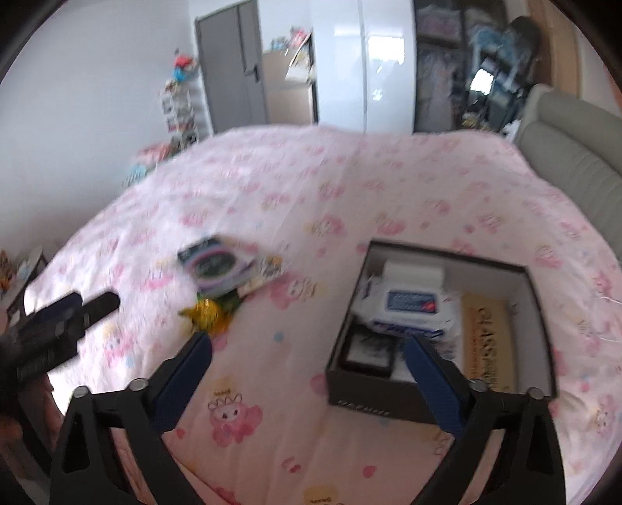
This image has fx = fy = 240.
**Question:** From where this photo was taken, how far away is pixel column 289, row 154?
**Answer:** 88.0 cm.

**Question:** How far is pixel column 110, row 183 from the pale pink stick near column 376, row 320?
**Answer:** Not in the image.

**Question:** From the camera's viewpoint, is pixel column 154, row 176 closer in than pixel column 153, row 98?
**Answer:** Yes.

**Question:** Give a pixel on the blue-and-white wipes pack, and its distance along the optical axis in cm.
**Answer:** column 408, row 307, 30.5 cm

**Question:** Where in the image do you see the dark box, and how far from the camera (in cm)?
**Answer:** column 395, row 399, 21.9 cm

